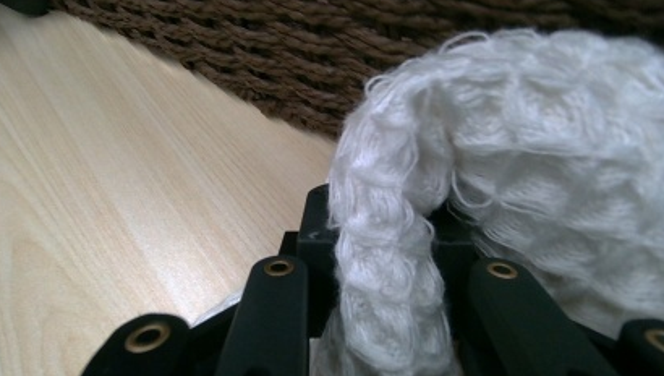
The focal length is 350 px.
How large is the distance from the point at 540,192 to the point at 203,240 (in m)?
0.114

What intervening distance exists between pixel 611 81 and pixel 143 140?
170 millimetres

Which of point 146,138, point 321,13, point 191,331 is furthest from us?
point 146,138

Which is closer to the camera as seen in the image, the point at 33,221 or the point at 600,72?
the point at 600,72

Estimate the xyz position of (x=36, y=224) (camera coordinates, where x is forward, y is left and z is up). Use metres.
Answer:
(0.145, 0.122, -0.015)

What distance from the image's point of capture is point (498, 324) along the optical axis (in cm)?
5.8

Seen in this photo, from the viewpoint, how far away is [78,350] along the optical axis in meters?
0.120

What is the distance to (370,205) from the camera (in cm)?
7.3

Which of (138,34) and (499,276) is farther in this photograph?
(138,34)

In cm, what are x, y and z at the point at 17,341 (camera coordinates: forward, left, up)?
(12.3, 11.0, -5.4)

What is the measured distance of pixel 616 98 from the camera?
67 millimetres

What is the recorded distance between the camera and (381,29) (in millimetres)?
98

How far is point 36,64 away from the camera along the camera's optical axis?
19.3 cm

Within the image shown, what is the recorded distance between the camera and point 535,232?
0.251 feet

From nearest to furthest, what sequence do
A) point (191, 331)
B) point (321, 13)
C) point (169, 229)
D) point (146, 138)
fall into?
point (191, 331) → point (321, 13) → point (169, 229) → point (146, 138)

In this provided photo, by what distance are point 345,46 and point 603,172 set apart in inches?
2.94

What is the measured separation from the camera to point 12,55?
198 millimetres

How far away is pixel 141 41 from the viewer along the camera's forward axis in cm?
19.3

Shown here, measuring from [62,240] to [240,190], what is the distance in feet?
0.242

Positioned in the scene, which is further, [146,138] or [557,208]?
[146,138]

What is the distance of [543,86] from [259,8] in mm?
88

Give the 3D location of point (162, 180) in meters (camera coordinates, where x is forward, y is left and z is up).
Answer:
(0.150, 0.072, 0.003)

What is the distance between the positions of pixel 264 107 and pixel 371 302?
4.40 inches
